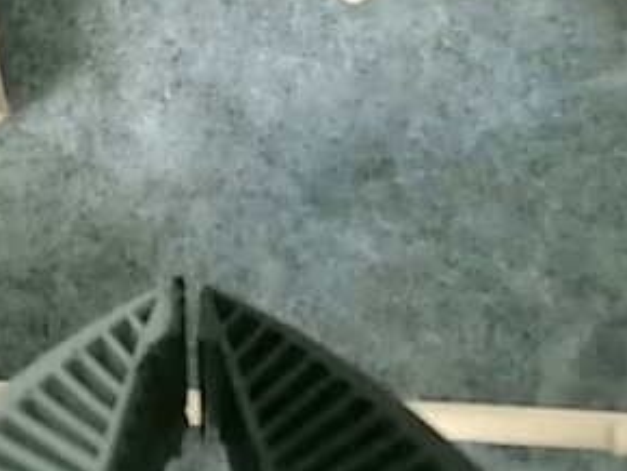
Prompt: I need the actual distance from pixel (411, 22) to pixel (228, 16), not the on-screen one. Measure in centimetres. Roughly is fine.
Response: About 3 cm.

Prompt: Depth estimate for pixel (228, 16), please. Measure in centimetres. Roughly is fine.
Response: That's 15 cm.

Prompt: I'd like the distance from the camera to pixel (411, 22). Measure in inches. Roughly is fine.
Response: Estimated at 6 in.

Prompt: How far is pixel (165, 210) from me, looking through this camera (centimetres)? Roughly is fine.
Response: Estimated at 15 cm.

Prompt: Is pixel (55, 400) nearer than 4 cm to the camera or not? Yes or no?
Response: no

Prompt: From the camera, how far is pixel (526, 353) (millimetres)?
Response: Depth: 148 mm.

